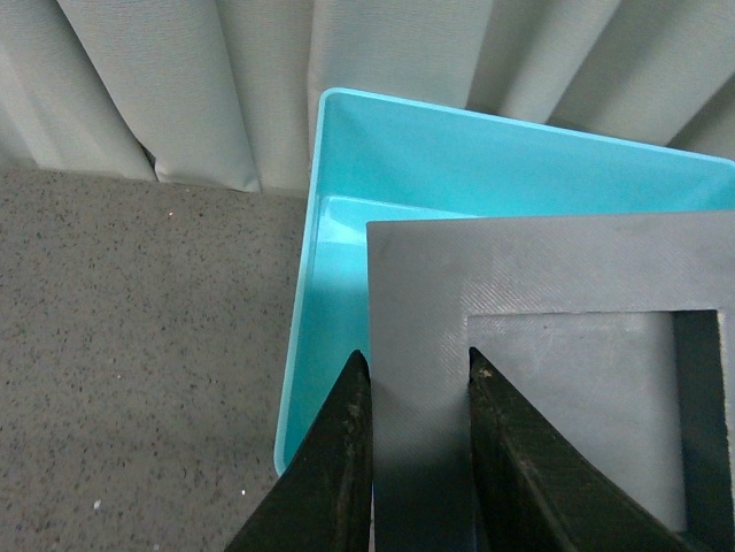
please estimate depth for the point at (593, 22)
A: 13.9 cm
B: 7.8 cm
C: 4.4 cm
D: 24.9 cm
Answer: D: 24.9 cm
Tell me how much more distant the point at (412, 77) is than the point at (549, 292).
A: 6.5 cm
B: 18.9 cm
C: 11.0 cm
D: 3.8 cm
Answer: B: 18.9 cm
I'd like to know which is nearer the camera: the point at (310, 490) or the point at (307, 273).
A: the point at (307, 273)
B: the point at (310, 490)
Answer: B: the point at (310, 490)
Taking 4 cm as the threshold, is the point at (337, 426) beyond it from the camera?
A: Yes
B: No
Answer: A: Yes
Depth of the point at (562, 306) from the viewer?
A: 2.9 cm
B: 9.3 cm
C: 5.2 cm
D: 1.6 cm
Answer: B: 9.3 cm
